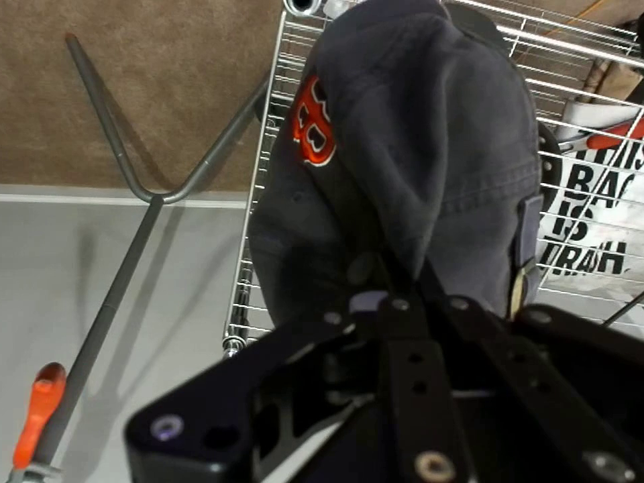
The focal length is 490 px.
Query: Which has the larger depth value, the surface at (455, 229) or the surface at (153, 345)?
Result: the surface at (153, 345)
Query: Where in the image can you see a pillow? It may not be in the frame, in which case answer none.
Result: none
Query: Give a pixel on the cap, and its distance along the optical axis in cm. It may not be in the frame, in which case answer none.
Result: (408, 120), 18 centimeters
